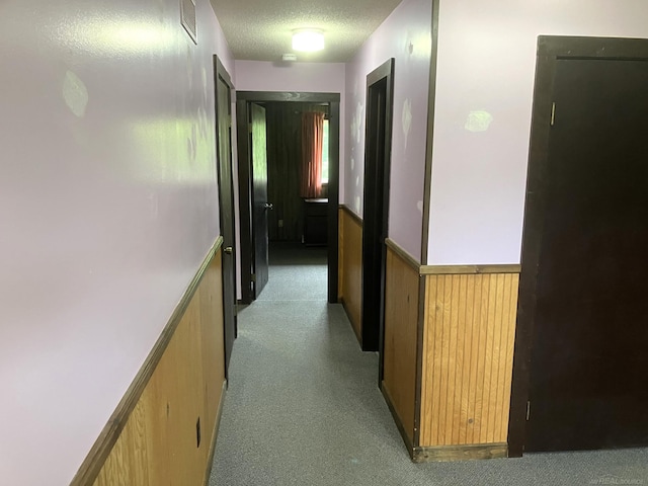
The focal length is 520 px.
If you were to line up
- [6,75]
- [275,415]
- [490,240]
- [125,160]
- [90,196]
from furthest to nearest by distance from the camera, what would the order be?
[275,415] > [490,240] > [125,160] > [90,196] > [6,75]

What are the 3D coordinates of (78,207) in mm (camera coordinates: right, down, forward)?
(-416, -61, 874)

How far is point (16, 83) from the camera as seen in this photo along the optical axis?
67 centimetres

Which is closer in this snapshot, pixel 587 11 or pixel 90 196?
pixel 90 196

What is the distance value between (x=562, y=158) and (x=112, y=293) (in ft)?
6.75

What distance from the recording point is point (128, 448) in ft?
3.68

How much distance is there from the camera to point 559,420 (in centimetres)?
260

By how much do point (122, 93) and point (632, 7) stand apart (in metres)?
2.22

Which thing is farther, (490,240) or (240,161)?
(240,161)

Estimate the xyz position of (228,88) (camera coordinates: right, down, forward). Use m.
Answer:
(-0.73, -1.18, 3.95)

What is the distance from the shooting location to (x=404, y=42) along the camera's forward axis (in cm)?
272

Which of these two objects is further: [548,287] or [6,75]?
[548,287]

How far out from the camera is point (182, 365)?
5.96 feet

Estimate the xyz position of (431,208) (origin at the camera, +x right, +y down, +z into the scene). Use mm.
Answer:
(494, -160, 2361)

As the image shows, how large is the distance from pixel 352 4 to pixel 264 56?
1.79m

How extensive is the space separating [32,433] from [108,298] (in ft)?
1.17

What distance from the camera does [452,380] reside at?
252 centimetres

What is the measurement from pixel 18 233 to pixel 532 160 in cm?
217

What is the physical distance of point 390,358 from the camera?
3107 millimetres

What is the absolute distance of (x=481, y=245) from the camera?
2418 mm

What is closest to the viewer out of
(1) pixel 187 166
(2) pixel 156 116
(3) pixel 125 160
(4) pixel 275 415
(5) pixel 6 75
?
(5) pixel 6 75

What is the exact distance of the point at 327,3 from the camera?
279 centimetres

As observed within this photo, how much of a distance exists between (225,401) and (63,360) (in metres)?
2.47
